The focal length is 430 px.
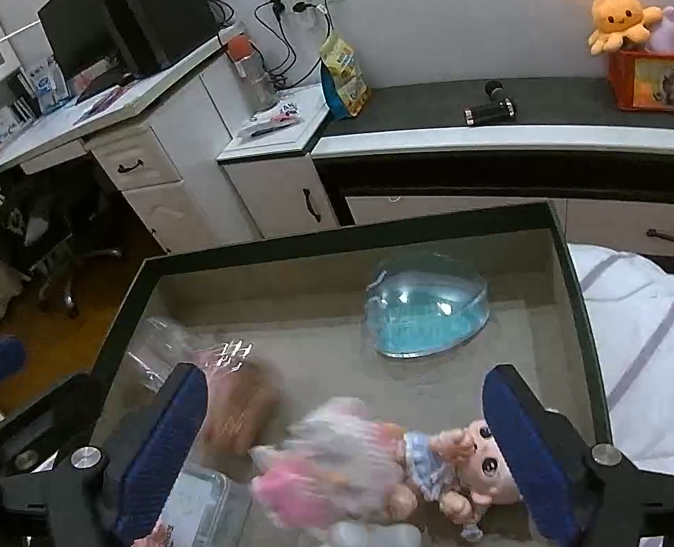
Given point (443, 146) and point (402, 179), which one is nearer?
point (443, 146)

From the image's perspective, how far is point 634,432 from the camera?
0.534 ft

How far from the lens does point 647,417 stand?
16.4 centimetres

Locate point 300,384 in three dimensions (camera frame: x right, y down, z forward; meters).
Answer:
(-0.022, 0.067, 0.251)

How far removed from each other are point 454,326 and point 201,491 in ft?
0.530

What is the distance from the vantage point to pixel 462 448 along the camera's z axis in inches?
5.87

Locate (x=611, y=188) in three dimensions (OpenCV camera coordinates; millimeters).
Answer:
(629, -191, 825)

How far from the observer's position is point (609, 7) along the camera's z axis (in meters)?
0.692

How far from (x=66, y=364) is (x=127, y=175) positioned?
891 mm

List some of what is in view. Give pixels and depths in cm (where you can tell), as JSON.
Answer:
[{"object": "clear blue heart-shaped case", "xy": [424, 315]}, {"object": "dark-rimmed grey tray", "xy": [576, 312], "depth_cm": 17.5}, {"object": "blurred pink-white brick model", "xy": [331, 457], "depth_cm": 15.3}]

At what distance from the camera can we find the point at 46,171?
5.132 feet

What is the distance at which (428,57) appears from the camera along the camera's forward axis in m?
1.127

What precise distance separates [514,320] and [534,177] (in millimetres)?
792

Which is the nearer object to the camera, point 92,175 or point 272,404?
point 272,404

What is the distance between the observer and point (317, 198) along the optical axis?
3.920 ft

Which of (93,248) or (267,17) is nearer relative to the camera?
(267,17)

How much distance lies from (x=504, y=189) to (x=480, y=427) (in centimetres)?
89.8

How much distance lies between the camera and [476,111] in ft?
3.051
